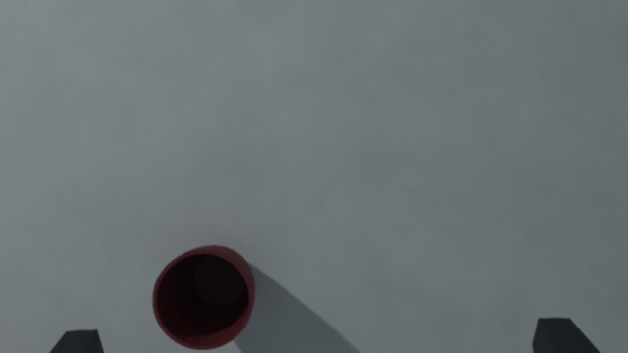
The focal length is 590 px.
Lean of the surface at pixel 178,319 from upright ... 3 degrees
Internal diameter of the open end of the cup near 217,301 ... 6.5 cm
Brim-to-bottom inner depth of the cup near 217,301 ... 9.4 cm
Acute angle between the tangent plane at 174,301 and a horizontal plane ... 85 degrees
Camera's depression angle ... 88 degrees
